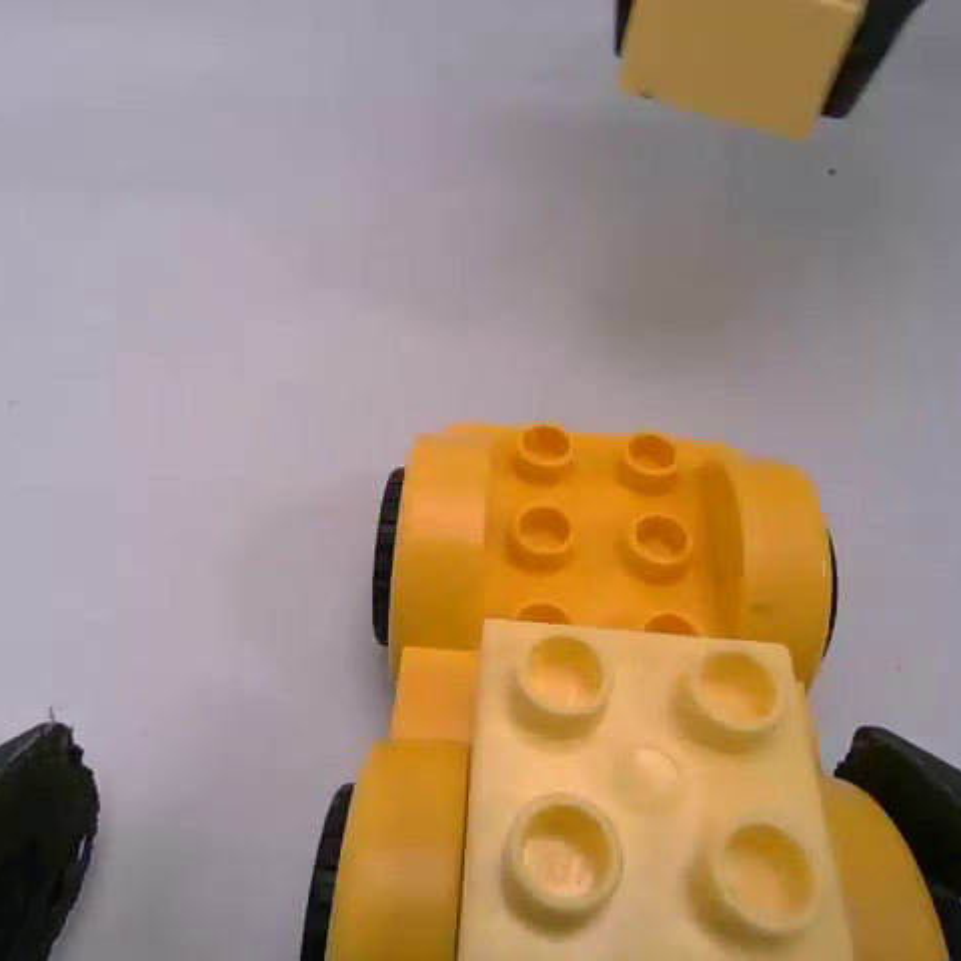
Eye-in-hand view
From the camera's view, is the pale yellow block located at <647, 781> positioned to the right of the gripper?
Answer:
yes
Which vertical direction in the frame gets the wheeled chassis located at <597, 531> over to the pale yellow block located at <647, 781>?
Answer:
down
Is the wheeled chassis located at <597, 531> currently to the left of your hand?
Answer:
no
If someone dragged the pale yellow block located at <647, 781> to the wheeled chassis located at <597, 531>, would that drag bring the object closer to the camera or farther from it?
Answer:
farther
